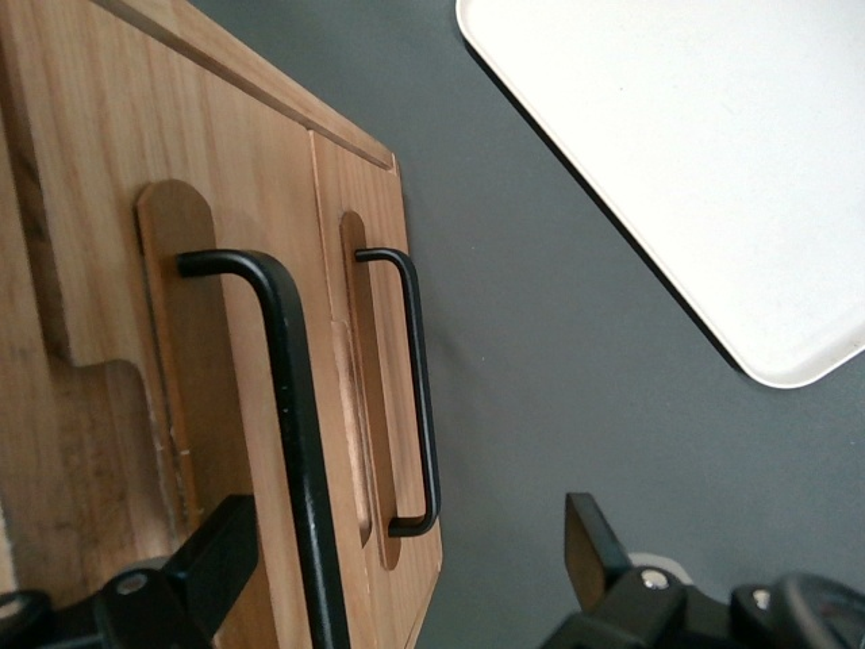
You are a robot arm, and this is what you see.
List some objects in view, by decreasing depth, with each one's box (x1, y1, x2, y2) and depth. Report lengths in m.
white tray: [457, 0, 865, 388]; 0.363 m
wooden cabinet: [0, 0, 442, 649]; 0.126 m

